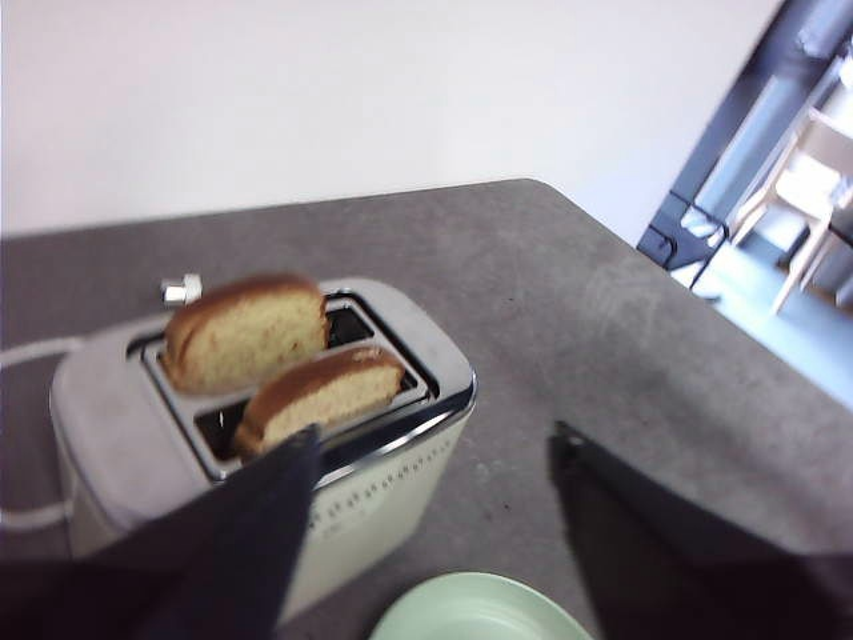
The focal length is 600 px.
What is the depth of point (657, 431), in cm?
73.2
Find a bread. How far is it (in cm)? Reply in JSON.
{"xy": [247, 330], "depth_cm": 37.7}
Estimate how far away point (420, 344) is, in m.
0.45
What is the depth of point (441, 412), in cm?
39.9
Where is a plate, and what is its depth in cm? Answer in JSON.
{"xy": [455, 606], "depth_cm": 48.1}
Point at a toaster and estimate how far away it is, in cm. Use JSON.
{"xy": [143, 446], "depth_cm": 32.0}
